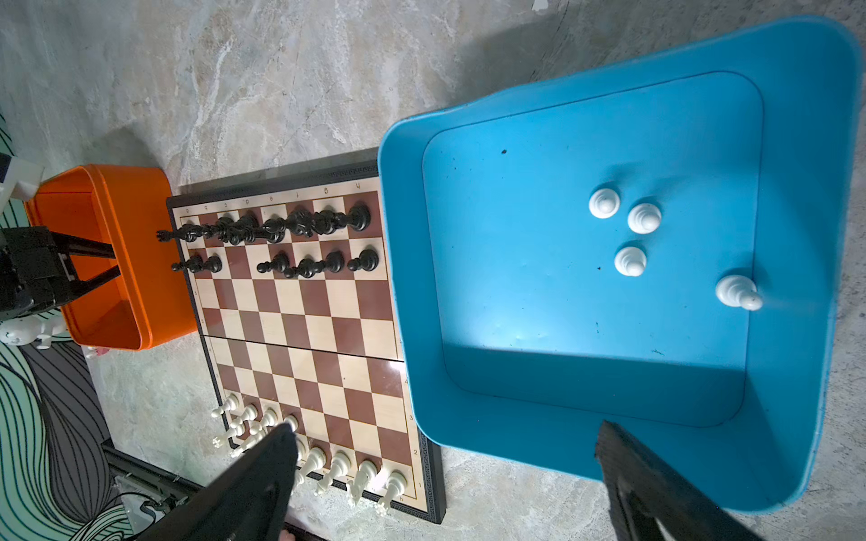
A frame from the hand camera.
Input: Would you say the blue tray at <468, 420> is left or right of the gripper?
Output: From what I can see, right.
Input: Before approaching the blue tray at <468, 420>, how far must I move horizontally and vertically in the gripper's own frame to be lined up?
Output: Shift 0.018 m right and 0.094 m down.
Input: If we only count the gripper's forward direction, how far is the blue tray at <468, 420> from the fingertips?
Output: Approximately 0.080 m.
